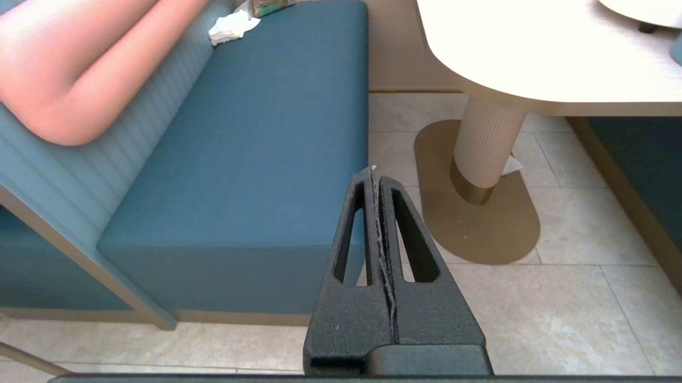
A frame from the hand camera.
Seen from the camera, of the dark teal bench seat seen at x=256, y=159 and point x=97, y=115 the further one is the dark teal bench seat seen at x=256, y=159.
Of point x=50, y=274 and point x=236, y=97, nearest the camera position is point x=50, y=274.
Along the camera's viewing axis, point x=481, y=258 is 109.7 cm out.
Point x=140, y=123 and the dark teal bench seat seen at x=256, y=159 are 27.2 cm apart.
The camera sees point x=604, y=311 at a depth of 97.2 cm.
The range offset of point x=140, y=123 beyond point x=129, y=251 is 14.6 cm.
Taking depth into account, point x=481, y=258 and point x=604, y=311 are 34.7 cm apart.
The real-world distance between point x=236, y=97 and point x=129, y=251 is approximately 48.1 cm.
